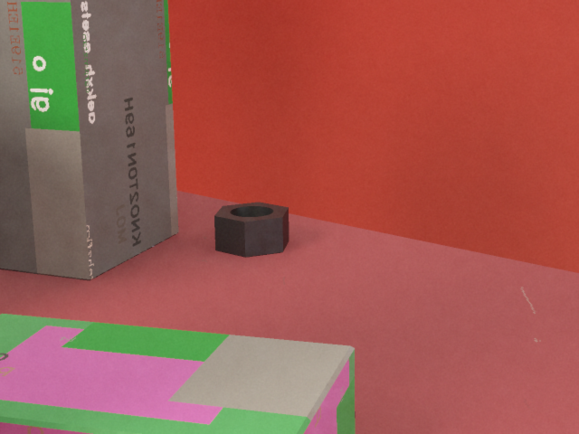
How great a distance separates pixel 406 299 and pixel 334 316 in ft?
0.09

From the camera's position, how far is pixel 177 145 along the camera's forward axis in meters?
0.85

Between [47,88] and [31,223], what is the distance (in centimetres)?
4.9

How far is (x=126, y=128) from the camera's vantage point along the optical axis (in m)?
0.37

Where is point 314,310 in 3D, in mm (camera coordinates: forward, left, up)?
(323, -8, -29)

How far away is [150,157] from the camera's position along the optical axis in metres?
0.39

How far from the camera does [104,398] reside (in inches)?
7.98

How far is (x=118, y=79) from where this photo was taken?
36.0 centimetres

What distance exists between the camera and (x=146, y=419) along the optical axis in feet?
0.64

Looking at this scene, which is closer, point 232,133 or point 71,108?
point 71,108

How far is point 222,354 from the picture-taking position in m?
0.22

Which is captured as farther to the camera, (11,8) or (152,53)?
(152,53)

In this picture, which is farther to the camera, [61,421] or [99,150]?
[99,150]

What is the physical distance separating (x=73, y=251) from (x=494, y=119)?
1.204 feet

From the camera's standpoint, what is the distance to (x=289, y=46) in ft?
2.46

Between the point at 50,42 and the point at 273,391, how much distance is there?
178 millimetres

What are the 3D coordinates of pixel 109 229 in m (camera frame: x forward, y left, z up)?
(0.363, 0.063, -0.004)
